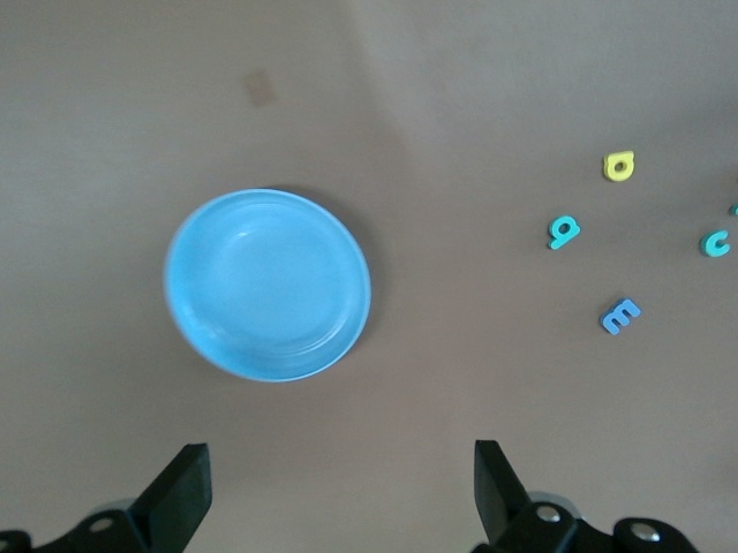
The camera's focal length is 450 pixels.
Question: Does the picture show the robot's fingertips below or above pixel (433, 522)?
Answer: above

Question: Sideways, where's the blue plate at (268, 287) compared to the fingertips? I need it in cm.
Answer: left by 9.6 centimeters

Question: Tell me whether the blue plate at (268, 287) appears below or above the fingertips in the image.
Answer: above

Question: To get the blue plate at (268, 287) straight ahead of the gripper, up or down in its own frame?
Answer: up

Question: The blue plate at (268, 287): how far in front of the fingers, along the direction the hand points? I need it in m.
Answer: approximately 0.293 meters

